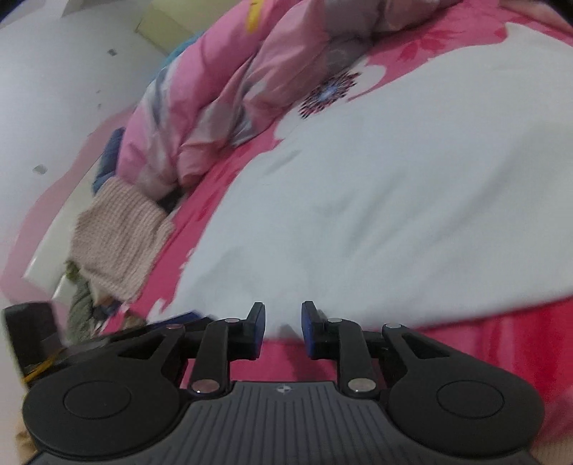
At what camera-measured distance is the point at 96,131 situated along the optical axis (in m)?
1.25

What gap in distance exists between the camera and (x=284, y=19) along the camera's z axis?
14.68 inches

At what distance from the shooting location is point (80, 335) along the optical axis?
0.75m

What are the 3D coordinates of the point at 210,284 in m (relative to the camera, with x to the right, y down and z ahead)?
(-0.076, 0.041, 0.268)

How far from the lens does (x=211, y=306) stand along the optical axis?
0.828 ft

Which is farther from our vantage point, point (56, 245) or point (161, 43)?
point (161, 43)

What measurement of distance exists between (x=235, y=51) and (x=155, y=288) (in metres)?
0.51

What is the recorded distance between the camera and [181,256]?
17.40 inches

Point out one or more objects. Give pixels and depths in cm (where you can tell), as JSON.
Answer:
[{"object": "white garment", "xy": [394, 200]}, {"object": "white wall", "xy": [54, 89]}, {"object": "pink knit garment", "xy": [118, 236], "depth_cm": 56.8}]

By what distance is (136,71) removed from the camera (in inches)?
61.32

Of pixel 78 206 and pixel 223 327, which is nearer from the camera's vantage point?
pixel 223 327

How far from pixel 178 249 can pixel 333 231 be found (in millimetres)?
378

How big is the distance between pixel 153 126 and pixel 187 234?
0.30m

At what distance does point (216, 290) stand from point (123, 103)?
189.4 cm

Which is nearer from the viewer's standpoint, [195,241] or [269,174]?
[269,174]

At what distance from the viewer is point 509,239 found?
0.319 feet

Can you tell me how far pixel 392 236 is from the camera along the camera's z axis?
15.0 cm

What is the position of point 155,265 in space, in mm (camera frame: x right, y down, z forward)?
(-285, 44, 548)
